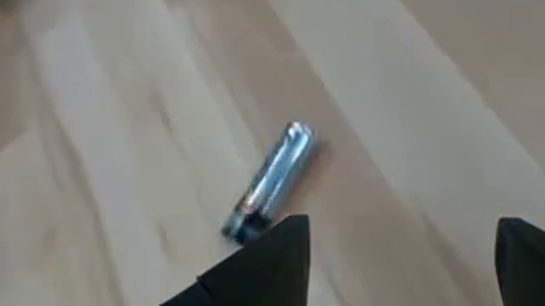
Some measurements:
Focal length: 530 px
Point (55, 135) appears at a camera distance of 272 millimeters.
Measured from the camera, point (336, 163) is 197 millimeters away.
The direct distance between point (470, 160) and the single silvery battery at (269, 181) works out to 73 millimeters.
